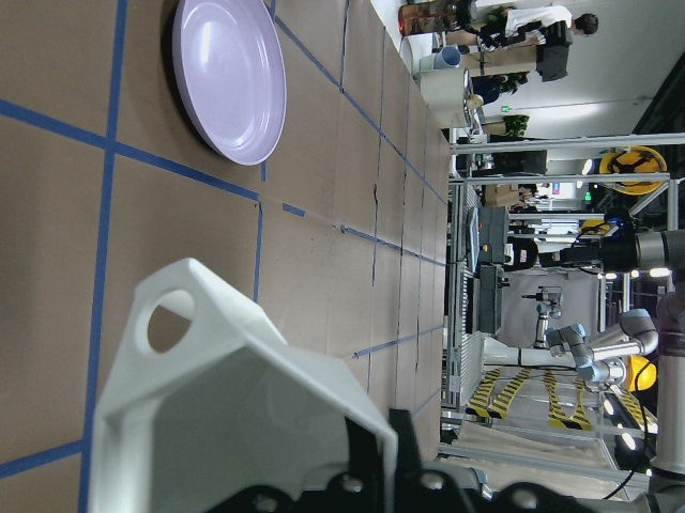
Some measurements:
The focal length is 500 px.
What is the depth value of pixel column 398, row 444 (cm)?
13.4 cm

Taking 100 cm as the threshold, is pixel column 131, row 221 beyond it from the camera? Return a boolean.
false

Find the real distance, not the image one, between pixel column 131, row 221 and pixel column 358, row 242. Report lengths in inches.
23.2 in

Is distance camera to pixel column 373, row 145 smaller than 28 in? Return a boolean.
false

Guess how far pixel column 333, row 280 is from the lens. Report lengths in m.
0.857 m

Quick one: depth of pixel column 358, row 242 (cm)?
97.5 cm

